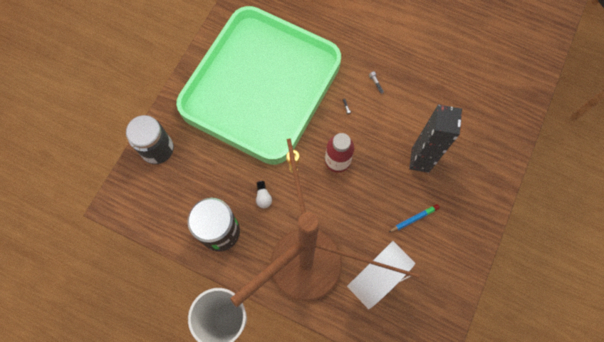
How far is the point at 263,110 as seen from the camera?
0.989m

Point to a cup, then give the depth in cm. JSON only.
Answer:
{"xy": [216, 317], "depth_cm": 71.8}

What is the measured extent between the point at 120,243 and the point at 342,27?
44.21 inches

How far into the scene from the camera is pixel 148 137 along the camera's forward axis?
868 mm

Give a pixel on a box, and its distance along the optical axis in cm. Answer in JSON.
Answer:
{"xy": [436, 137], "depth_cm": 79.3}

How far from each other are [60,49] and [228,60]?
49.06 inches

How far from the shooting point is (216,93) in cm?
100.0

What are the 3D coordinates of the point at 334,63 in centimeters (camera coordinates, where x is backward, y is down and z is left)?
(-102.0, -21.9, -6.6)

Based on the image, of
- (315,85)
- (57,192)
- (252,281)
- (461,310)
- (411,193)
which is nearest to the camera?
(252,281)

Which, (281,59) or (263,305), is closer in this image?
(263,305)

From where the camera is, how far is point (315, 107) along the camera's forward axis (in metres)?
0.967

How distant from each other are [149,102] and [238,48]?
3.147 ft

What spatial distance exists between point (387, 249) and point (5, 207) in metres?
1.543

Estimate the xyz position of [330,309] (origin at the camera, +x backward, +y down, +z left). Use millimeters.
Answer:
(-876, 243, -49)

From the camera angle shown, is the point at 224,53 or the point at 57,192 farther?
the point at 57,192

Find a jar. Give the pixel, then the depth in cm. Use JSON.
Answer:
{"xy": [149, 140], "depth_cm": 86.7}

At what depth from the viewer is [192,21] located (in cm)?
199.0

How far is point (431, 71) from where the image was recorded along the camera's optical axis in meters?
1.018

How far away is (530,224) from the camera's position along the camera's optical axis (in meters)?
1.740

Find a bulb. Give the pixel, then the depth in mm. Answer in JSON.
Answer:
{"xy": [263, 195], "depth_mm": 910}

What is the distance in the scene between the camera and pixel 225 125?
0.979 meters
